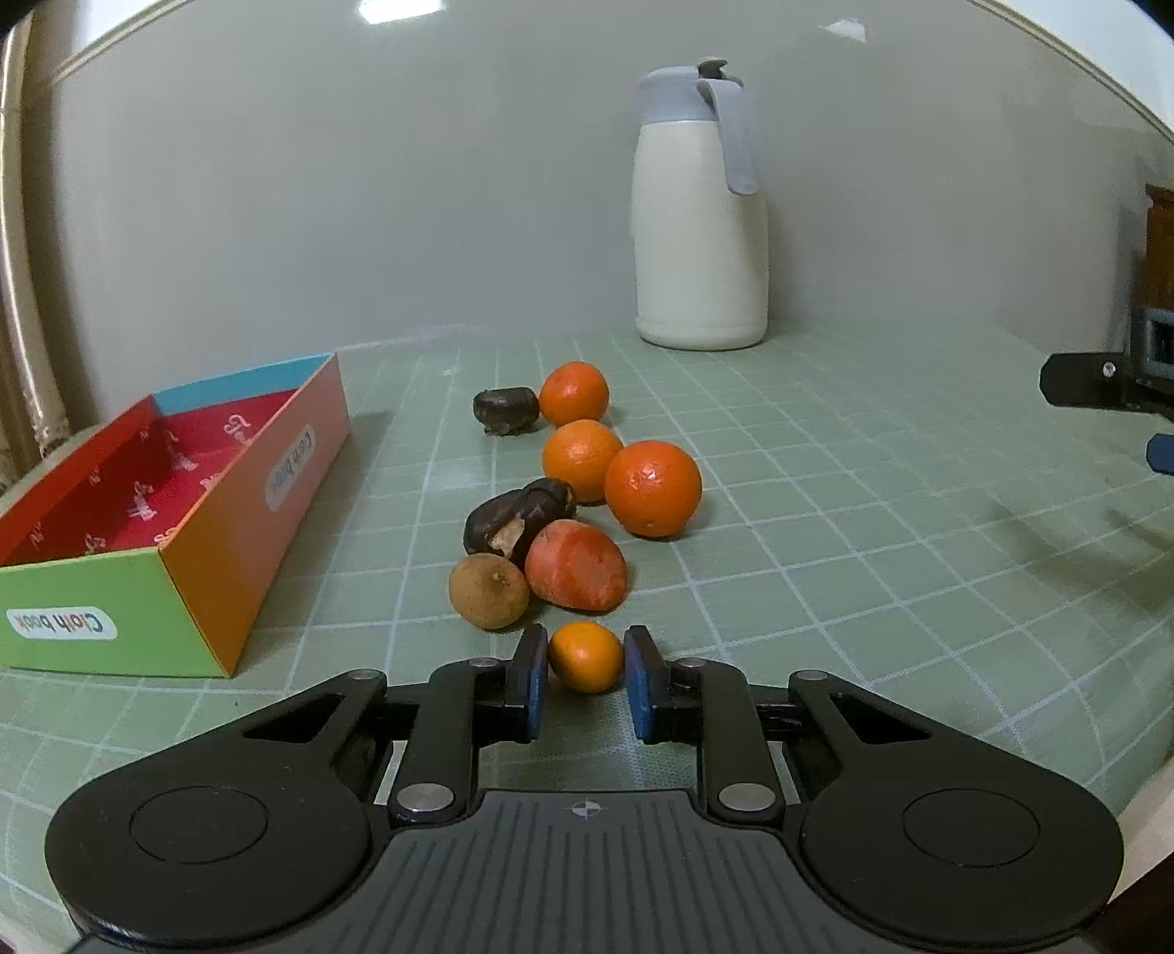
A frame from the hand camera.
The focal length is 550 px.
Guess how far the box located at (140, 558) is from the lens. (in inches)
The box located at (140, 558) sits about 5.1 in away.
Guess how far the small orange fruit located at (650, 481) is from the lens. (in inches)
The small orange fruit located at (650, 481) sits about 8.2 in away.
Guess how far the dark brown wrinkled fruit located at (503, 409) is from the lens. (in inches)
The dark brown wrinkled fruit located at (503, 409) sits about 12.3 in away.
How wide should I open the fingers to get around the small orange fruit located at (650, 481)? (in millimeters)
Probably around 38 mm.
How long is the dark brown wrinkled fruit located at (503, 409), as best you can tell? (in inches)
Estimated 1.5 in.
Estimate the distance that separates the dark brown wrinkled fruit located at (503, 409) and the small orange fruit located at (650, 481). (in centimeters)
Looks like 13.5 cm.
